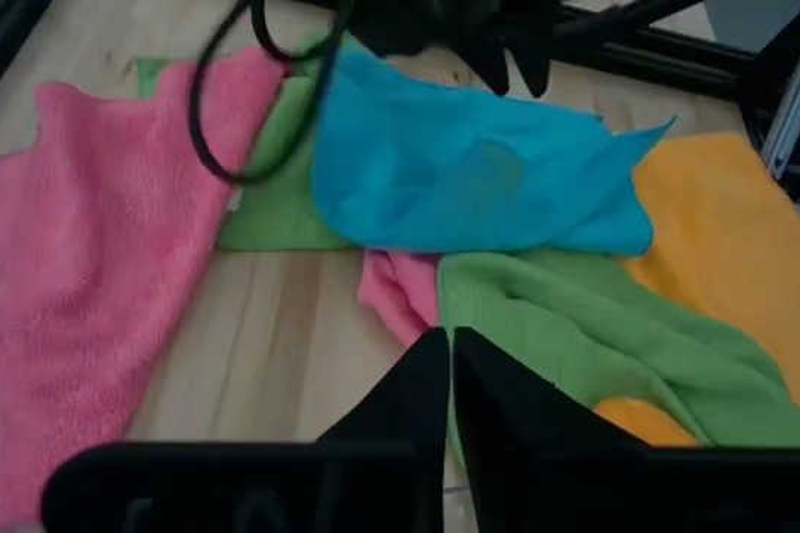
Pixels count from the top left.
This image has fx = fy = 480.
From the wrist camera view, how far is the blue cloth at (458, 169) from the fingertips (centimeters)? Answer in a sentence.
Distance from the claw tips to the blue cloth at (458, 169) is estimated at 31.8 centimeters.
Relative to where the hand is now, is the orange cloth at (738, 259) left or right? Answer in a sentence.
With the gripper as reference, the orange cloth at (738, 259) sits to the right.
How far forward, along the gripper's axis, is the pink towel at (399, 274) from the tips of the jaws (centimeters)? Answer in a sentence.
In the pointing direction, the distance still to close between the jaws and the pink towel at (399, 274) is 21.0 centimeters.
Is the green towel at (620, 345) at a distance of less than 50 centimeters from the tips of the gripper fingers? Answer yes or no.
Yes
